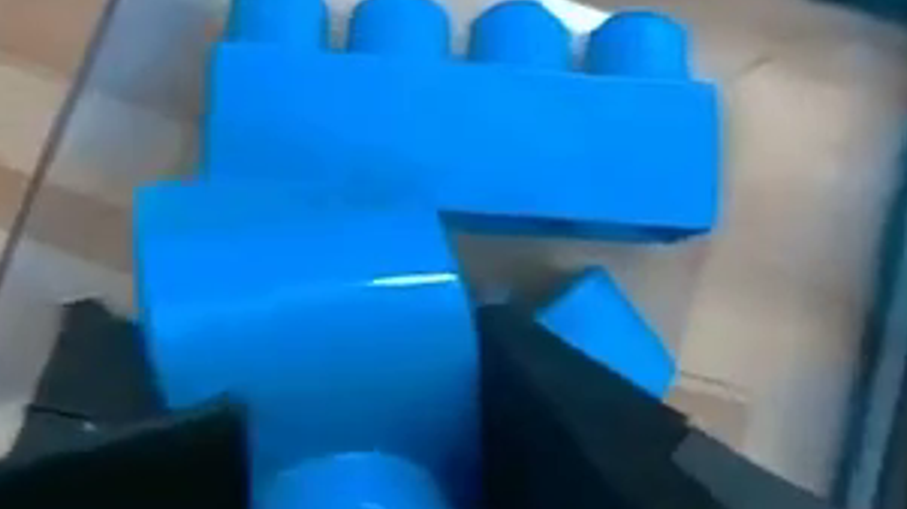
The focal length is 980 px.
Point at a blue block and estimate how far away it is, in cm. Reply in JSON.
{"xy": [543, 146], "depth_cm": 24.6}
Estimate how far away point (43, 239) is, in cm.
26.7
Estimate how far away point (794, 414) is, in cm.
27.3
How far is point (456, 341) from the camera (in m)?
0.088
